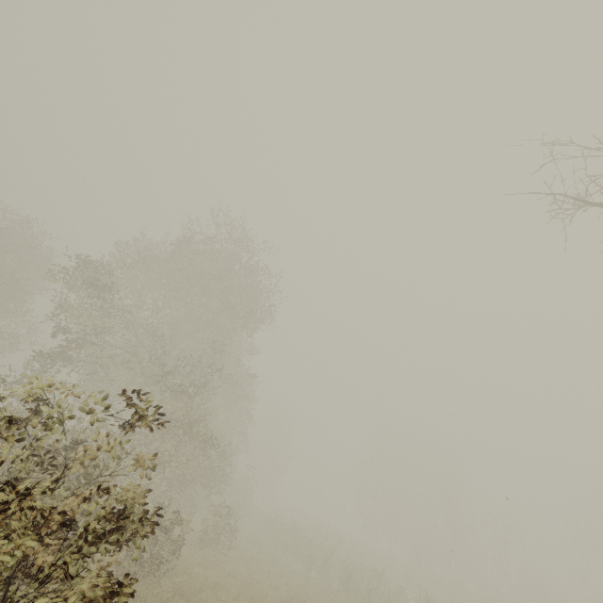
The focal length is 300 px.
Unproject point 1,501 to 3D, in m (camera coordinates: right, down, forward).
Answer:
(-2.37, 1.58, 2.38)

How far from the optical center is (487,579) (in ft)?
104

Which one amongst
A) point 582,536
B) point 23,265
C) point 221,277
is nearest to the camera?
point 221,277

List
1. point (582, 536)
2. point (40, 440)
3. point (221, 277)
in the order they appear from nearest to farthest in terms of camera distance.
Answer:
point (40, 440), point (221, 277), point (582, 536)

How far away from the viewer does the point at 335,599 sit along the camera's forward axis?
14.6 m

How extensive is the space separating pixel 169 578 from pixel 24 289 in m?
24.3

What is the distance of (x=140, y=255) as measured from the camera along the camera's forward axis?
20.2m

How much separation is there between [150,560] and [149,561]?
1.6 inches

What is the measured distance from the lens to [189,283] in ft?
59.7

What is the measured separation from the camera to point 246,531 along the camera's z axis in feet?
78.0

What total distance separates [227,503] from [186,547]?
12.6m

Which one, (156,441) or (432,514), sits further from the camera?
(432,514)

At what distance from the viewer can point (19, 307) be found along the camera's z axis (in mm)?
22359

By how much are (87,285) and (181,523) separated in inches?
419

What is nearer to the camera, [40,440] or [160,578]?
[40,440]

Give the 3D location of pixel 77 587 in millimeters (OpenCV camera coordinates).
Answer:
(-1608, 2054, 2166)

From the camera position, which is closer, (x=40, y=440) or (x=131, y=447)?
(x=40, y=440)

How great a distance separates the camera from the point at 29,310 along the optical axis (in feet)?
78.7
